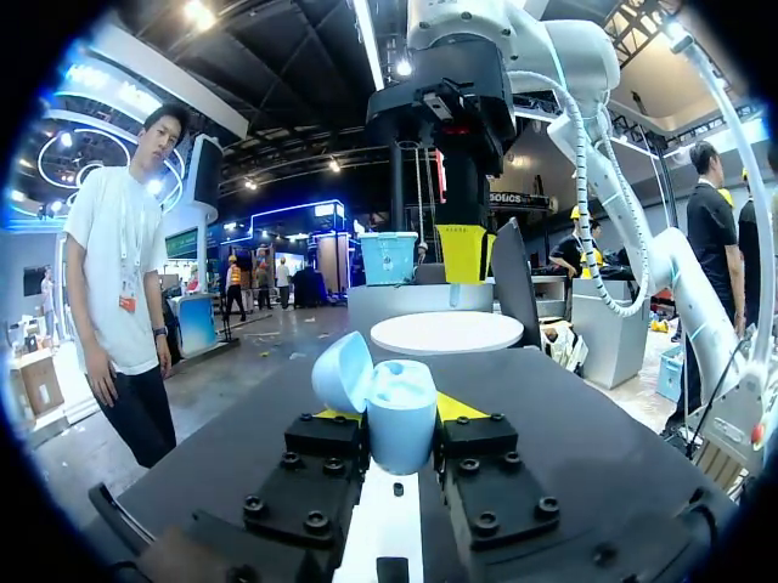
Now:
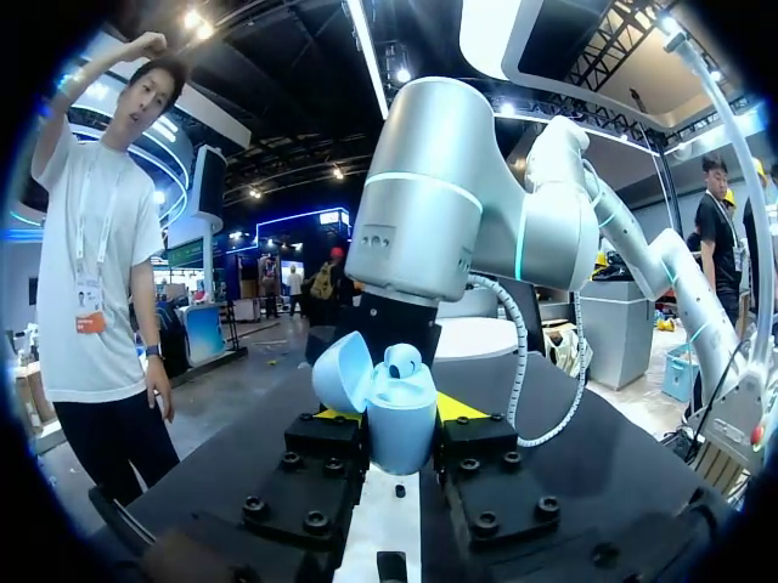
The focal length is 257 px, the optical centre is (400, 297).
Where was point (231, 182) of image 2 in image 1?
[227, 173]
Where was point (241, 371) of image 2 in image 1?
[233, 362]
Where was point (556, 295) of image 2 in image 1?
[550, 292]
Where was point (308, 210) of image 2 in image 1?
[303, 202]
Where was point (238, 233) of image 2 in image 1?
[233, 224]
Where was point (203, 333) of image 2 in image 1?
[196, 324]
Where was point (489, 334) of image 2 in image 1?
[486, 330]
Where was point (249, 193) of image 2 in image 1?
[245, 184]
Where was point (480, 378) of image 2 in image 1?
[478, 371]
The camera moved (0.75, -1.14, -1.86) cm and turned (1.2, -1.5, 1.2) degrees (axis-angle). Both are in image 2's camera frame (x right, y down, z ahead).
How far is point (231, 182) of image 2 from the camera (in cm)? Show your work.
Match in image 1: (227, 173)
Lens distortion: too large to triangulate
Estimated depth ≈ 484.7 cm
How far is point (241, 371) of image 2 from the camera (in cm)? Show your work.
Match in image 1: (233, 362)
Lens distortion: too large to triangulate
Estimated depth ≈ 240.3 cm
